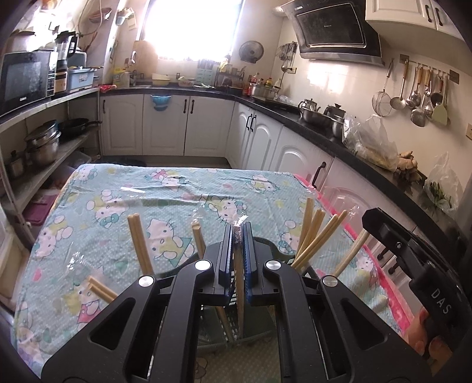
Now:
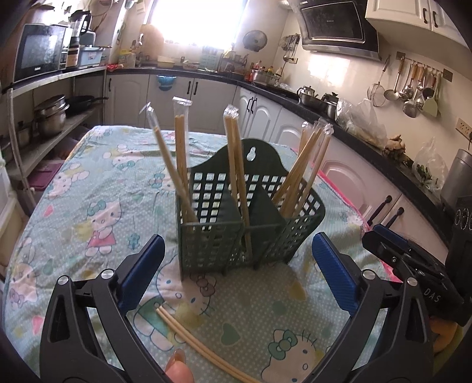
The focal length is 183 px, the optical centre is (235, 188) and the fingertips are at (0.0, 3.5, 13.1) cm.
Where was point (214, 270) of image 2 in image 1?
[204, 351]
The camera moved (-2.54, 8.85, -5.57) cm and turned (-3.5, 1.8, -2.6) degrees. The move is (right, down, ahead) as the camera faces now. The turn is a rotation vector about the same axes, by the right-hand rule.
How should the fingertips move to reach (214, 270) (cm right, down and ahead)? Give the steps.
Same point in image 1: (204, 351)
Lens distortion: too large to triangulate
Depth: about 22.4 cm
Right of the camera: about -2.9 cm
Down from the camera: about 10.9 cm
From the fingertips = (right, down, depth) - fingertips = (-2.9, 10.9, 22.4) - (0.0, 3.5, 13.1) = (-2.9, 7.4, 9.3) cm
Is that point where the fingertips would close? no
